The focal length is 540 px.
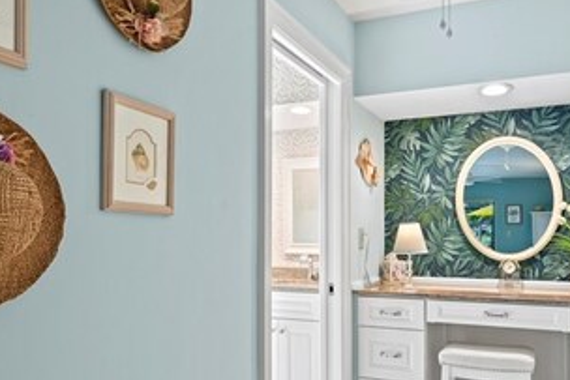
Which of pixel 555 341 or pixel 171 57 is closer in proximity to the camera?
pixel 171 57

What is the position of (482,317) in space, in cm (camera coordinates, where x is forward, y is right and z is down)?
(271, 105, 67)

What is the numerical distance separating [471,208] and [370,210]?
0.66 meters

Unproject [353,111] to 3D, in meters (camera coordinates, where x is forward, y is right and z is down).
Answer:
(3.24, 0.41, -0.44)

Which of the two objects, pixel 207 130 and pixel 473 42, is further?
pixel 473 42

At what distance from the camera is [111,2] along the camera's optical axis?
4.93 ft

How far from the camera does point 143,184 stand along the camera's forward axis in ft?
5.09

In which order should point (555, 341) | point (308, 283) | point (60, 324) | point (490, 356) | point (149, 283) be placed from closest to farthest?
1. point (60, 324)
2. point (149, 283)
3. point (490, 356)
4. point (555, 341)
5. point (308, 283)

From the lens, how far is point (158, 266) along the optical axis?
160 centimetres

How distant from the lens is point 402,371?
288 cm

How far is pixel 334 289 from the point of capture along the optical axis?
9.69 ft

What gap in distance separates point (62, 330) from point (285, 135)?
9.91 feet

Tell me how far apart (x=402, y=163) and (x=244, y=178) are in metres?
1.87

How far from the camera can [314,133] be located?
410cm

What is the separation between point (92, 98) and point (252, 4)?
972 mm

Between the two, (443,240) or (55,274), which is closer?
(55,274)

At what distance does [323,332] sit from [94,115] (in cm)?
194

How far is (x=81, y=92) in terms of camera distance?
4.59 feet

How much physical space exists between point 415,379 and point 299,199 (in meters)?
1.69

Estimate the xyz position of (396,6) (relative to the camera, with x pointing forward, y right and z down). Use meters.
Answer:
(3.11, 0.62, -0.98)

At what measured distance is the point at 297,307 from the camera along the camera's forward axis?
333 cm

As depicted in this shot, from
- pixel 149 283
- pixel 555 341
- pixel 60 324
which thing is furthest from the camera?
pixel 555 341

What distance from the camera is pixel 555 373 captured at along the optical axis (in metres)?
3.02
